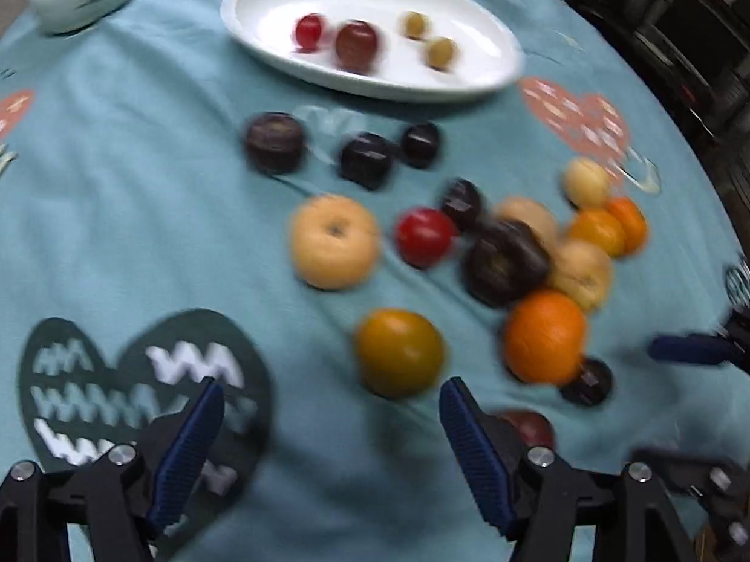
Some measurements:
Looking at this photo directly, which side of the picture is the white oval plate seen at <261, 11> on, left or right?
left

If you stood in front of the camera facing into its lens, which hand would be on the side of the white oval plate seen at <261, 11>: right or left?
right

